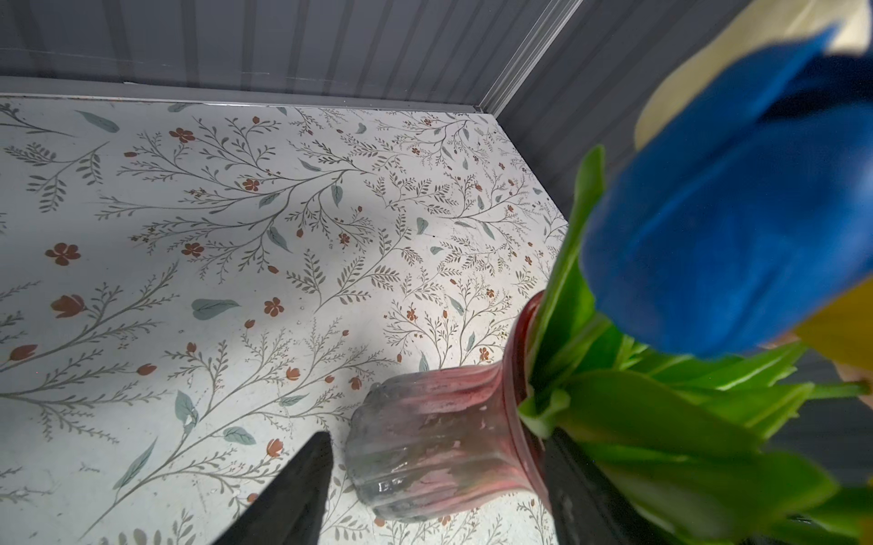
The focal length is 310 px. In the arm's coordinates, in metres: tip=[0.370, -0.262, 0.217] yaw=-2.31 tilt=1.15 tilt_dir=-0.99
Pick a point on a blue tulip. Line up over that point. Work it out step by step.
Blue tulip: pixel (741, 228)
Spot straight below the gripper: (310, 480)
Offset right in the image: about -0.005 m (measured parallel to the ground, though from here the point appears right of the landing spot)
Offset up in the image: about 0.013 m
Image right, in the arm's axes = (cos(yaw), sin(yaw)) = (cos(-2.31), sin(-2.31)) = (-0.674, -0.739)
Image up, in the arm's axes = (-sin(yaw), cos(yaw)) = (0.739, -0.674)
Move = offset right * image right + offset up * image up = -0.005 * (-0.674, -0.739) + 0.013 * (0.739, -0.674) = (0.013, -0.005) m
New position = tip + move = (0.370, -0.262) + (0.013, -0.005) = (0.383, -0.267) m
Distance to move = sqrt(0.013^2 + (-0.005)^2) = 0.014 m
Lined up already (within 0.02 m)? 0.014 < 0.02, so yes
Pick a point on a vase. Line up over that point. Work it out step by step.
Vase: pixel (441, 445)
Spot straight below the gripper: (310, 480)
Offset right in the image: about 0.044 m
Offset up in the image: about 0.011 m
Image right, in the arm's axes = (cos(yaw), sin(yaw)) = (cos(-2.31), sin(-2.31)) = (-0.674, -0.739)
Image up, in the arm's axes = (-sin(yaw), cos(yaw)) = (0.739, -0.674)
Move = offset right * image right + offset up * image up = 0.044 * (-0.674, -0.739) + 0.011 * (0.739, -0.674) = (-0.022, -0.040) m
New position = tip + move = (0.370, -0.262) + (-0.022, -0.040) = (0.348, -0.302) m
Distance to move = sqrt((-0.022)^2 + (-0.040)^2) = 0.046 m
Lined up already (within 0.02 m)? 0.046 >= 0.02, so no
